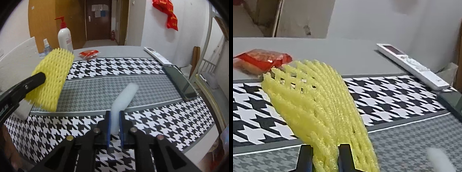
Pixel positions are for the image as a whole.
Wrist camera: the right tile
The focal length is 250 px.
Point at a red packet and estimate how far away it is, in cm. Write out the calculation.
Location: (262, 60)
Endpoints: (235, 69), (286, 53)
Span in the image = sqrt((286 - 235)**2 + (69 - 53)**2) = 53 px
Real span ~ 8.1 cm
Depth = focal length * real span / span in the image = 250 * 8.1 / 53 = 38.2 cm
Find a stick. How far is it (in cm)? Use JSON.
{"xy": [443, 170], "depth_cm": 20.6}
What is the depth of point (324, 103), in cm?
13.1
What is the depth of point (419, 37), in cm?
182.5
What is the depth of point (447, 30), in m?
1.950
